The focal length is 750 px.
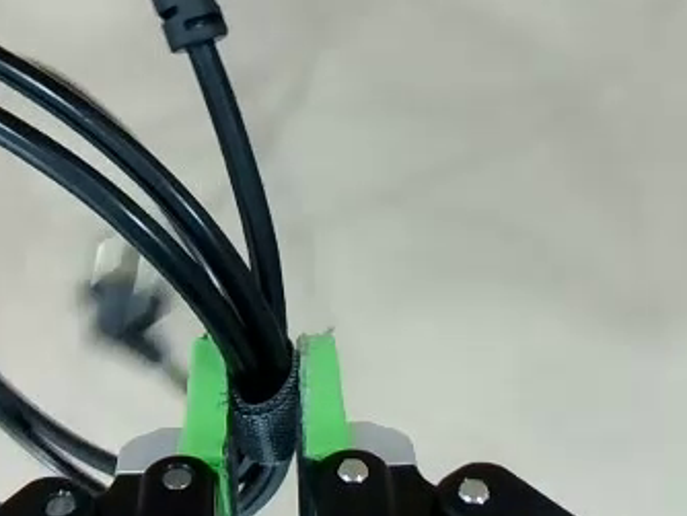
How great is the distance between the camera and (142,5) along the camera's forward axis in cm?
27.0

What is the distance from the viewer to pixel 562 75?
0.982ft

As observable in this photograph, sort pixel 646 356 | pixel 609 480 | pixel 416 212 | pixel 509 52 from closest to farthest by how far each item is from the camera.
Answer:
pixel 509 52
pixel 416 212
pixel 646 356
pixel 609 480

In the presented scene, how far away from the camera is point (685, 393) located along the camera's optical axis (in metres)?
0.373

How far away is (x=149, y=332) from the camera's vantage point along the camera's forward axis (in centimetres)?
32.2

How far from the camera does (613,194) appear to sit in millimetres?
323

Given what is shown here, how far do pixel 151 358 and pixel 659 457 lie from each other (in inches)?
11.02

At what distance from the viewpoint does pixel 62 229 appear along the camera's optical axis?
11.83 inches

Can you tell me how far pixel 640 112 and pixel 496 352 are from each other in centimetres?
12.8

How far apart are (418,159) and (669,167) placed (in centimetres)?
12.1

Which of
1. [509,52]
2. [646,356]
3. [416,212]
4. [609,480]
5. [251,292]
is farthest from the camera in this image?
[609,480]

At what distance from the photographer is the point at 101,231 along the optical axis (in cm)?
30.3

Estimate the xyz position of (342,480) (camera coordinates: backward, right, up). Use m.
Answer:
(-0.109, 0.000, -0.033)

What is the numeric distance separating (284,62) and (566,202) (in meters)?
0.138

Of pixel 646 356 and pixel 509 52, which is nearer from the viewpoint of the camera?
pixel 509 52

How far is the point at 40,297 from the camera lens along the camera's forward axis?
31.1 cm

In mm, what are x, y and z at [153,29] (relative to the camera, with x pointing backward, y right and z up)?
(-274, -73, 89)

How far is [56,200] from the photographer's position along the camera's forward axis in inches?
11.63

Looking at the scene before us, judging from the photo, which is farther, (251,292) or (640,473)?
(640,473)

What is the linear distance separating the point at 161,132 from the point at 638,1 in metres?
0.210

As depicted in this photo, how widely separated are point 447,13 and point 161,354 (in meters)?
0.192

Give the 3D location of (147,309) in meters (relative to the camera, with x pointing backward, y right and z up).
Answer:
(-0.311, -0.083, -0.023)
